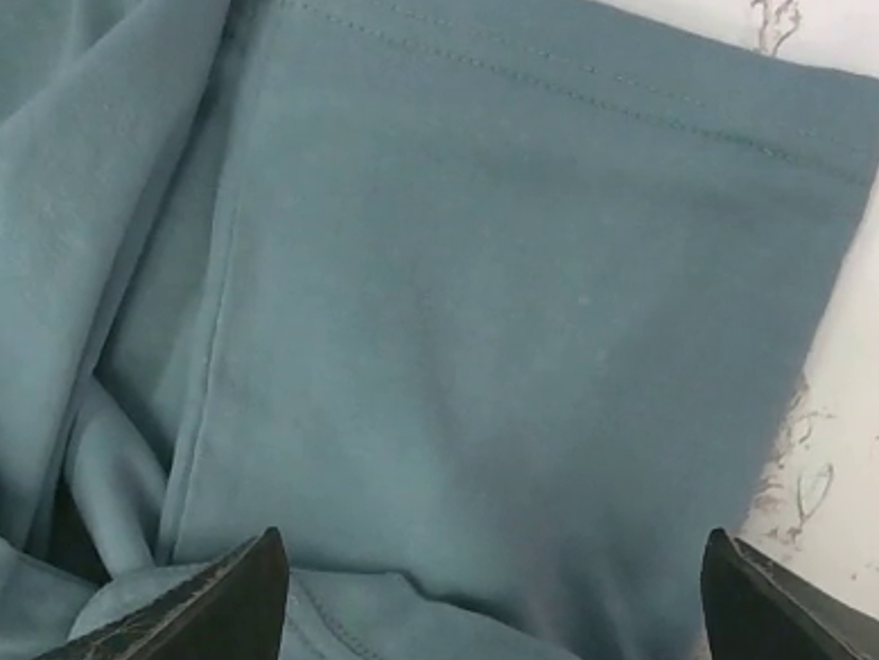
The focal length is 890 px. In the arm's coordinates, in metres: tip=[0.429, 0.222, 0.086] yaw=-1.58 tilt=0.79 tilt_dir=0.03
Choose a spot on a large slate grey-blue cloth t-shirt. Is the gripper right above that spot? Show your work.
Large slate grey-blue cloth t-shirt: at (231, 227)
Spot straight below the gripper: (505, 498)
Offset right in the image ~ -0.068 m
Offset up in the image ~ 0.067 m
Image right, in the arm's axes = (cos(yaw), sin(yaw)) = (cos(-1.58), sin(-1.58)) = (-0.009, -1.000)
Image up, in the arm's axes = (-sin(yaw), cos(yaw)) = (1.000, -0.009)
Move = offset right * image right + offset up * image up = -0.068 * (-0.009, -1.000) + 0.067 * (1.000, -0.009) = (0.068, 0.067) m
Goal = tip + move = (0.429, 0.222) + (0.068, 0.067) = (0.497, 0.289) m
Length of the move = sqrt(0.068**2 + 0.067**2) = 0.095 m
Lined up (within 0.02 m)? 0.095 >= 0.02, so no
